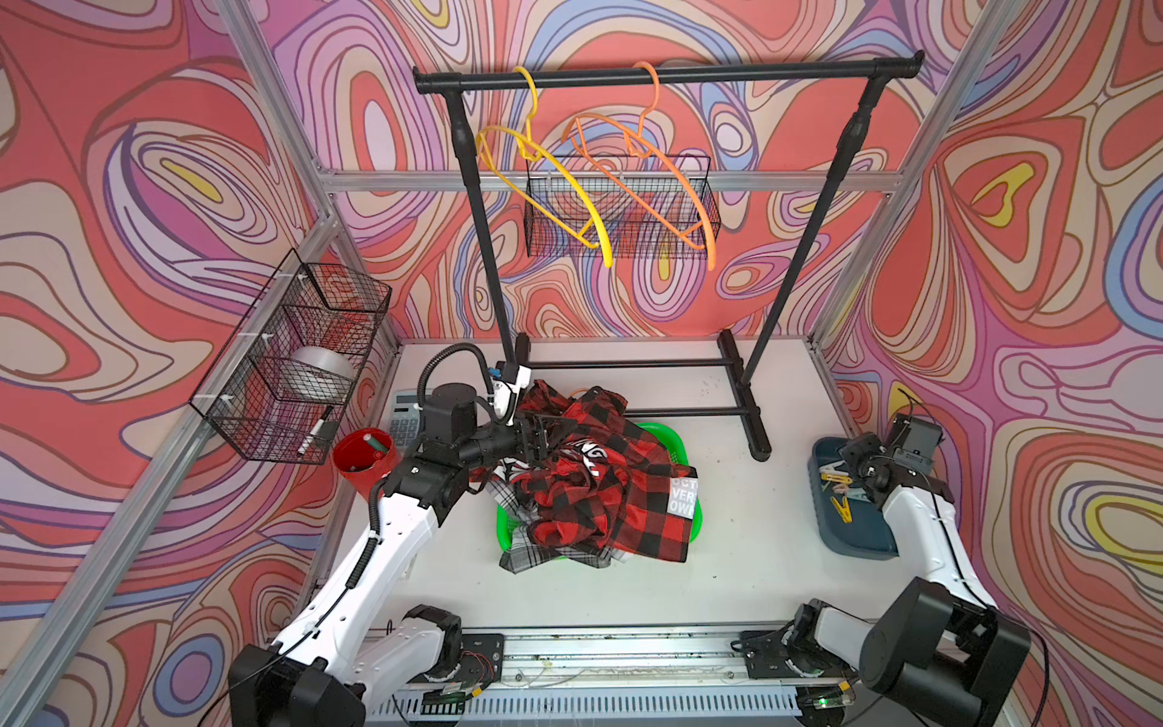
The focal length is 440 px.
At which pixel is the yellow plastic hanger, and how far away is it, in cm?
(515, 162), 90.9 cm
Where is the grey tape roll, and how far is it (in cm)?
(326, 374), 71.4 cm
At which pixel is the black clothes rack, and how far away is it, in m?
(871, 74), 0.589 m
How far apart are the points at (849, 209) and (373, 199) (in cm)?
103.5
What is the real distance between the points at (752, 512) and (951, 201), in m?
0.694
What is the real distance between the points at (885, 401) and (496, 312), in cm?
87.0
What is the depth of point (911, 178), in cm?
88.7
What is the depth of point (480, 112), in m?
0.837
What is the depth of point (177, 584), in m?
0.608
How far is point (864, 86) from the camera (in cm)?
60.6
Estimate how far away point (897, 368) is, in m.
0.951
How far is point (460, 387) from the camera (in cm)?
60.1
